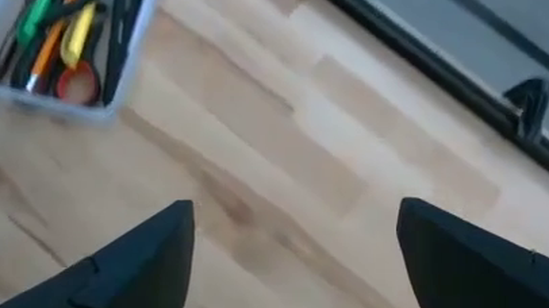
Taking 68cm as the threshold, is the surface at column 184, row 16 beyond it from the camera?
no

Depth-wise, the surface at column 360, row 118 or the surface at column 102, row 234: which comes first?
the surface at column 102, row 234

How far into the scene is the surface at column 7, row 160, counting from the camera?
about 35.0cm

